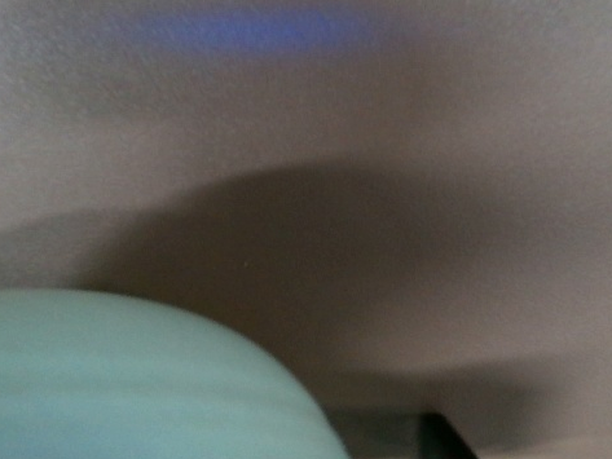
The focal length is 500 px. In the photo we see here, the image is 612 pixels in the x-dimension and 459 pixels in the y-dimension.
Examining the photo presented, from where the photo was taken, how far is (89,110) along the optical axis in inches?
4.59

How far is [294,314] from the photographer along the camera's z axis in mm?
137

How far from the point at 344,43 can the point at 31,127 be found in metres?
0.074

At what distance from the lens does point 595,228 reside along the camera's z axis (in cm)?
11.8

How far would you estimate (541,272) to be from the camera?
12.5 cm

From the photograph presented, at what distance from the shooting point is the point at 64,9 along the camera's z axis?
107 mm

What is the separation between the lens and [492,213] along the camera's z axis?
11.9 cm

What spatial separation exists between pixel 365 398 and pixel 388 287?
4.0 centimetres

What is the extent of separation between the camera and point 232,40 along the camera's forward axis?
0.107 metres

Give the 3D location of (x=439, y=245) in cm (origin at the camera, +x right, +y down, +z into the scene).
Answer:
(3.3, 0.4, 12.4)

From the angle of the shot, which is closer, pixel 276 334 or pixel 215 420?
pixel 215 420

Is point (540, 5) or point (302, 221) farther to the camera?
point (302, 221)

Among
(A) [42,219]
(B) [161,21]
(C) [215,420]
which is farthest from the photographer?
(A) [42,219]

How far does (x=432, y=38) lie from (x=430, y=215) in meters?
0.041

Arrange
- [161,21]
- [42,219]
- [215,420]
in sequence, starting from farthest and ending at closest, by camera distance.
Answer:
1. [42,219]
2. [161,21]
3. [215,420]

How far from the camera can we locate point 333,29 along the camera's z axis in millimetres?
104

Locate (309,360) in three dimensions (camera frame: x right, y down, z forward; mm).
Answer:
(1, 38, 144)

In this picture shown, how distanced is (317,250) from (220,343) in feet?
0.129

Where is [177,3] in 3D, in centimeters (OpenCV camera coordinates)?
(-2.6, -4.6, 10.5)

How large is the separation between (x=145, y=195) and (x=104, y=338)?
0.046 m

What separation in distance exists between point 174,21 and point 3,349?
2.76 inches

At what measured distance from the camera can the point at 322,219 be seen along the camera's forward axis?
4.86 inches

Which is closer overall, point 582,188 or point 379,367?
point 582,188
